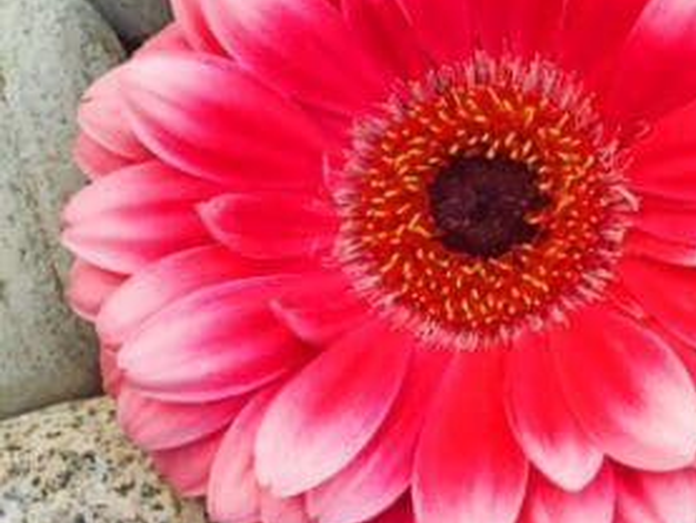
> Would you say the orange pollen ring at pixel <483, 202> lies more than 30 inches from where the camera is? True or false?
False
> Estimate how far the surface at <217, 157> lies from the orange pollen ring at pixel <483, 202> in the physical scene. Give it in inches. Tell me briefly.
Estimated: 1.4 inches.
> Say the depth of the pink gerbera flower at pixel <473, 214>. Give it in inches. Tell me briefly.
Looks like 16.0 inches.
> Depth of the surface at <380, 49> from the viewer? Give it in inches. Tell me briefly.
Estimated at 15.8 inches.
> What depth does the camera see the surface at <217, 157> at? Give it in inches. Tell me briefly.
15.5 inches or so.
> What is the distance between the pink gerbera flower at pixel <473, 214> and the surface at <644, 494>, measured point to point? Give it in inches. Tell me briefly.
Somewhere around 1.7 inches.
